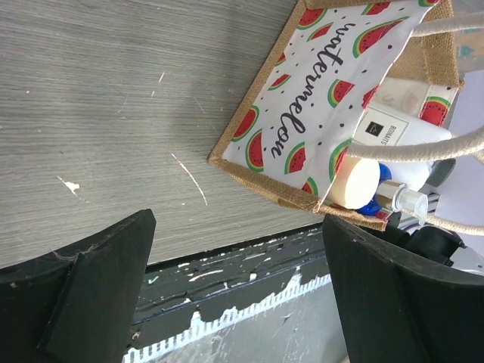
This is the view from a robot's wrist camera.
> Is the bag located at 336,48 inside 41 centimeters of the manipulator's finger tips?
Yes.
